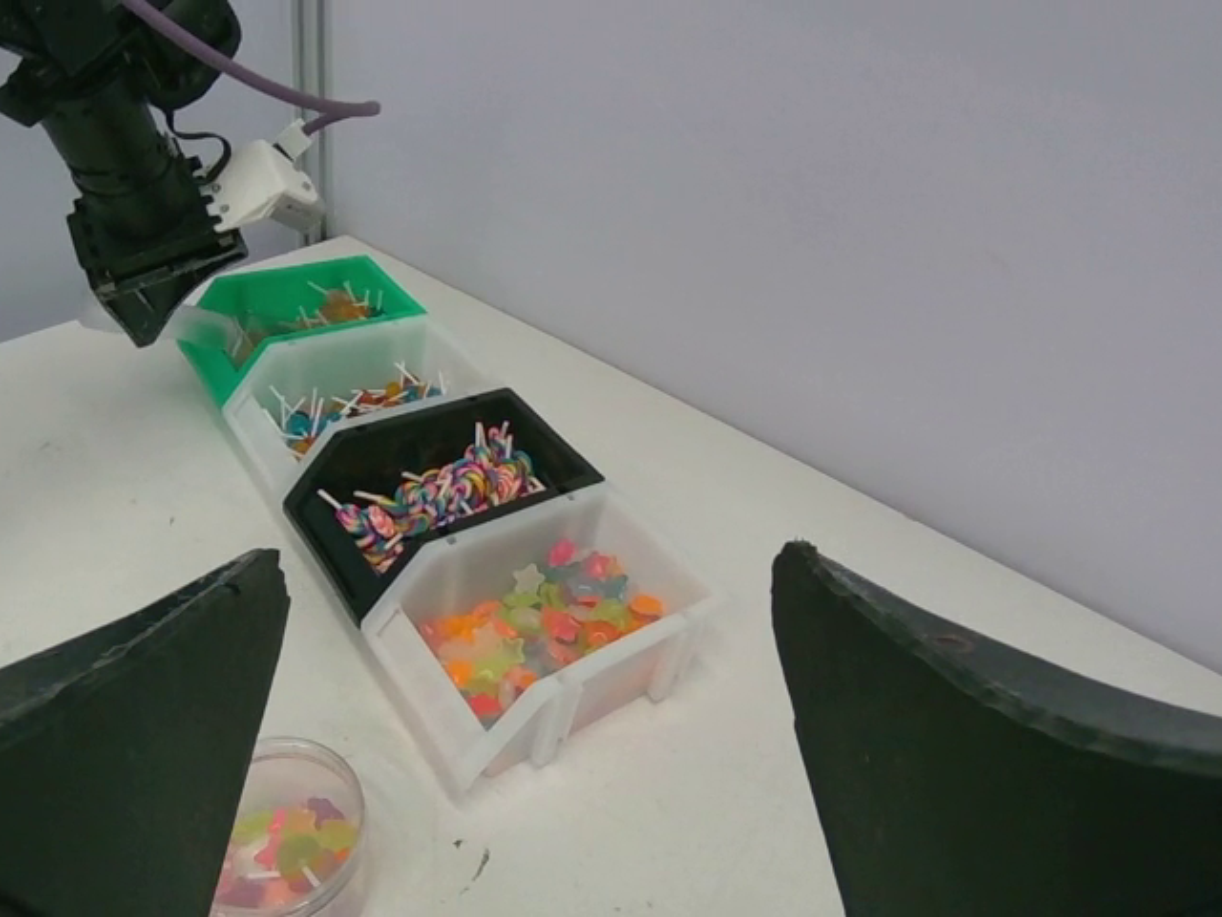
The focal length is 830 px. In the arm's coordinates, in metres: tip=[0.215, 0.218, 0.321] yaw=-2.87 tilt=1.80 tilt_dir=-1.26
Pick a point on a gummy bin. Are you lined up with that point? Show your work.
Gummy bin: pixel (457, 574)
Spot straight below the gripper: below the picture
Error right in the picture ~ -0.015 m
Error up in the picture ~ 0.250 m
Picture right, in the arm's axes = (cos(yaw), sin(yaw)) = (cos(-2.87), sin(-2.87)) = (-0.963, -0.268)
Picture up, in the arm's axes = (-sin(yaw), cos(yaw)) = (0.268, -0.963)
Move = error right * picture right + error up * picture up = -0.015 * (-0.963, -0.268) + 0.250 * (0.268, -0.963) = (0.081, -0.237) m
New position = tip + move = (0.215, 0.218) + (0.081, -0.237) = (0.296, -0.019) m
Length of the move = sqrt(0.081**2 + (-0.237)**2) = 0.250 m
Lined up (within 0.02 m)? 0.250 >= 0.02, so no
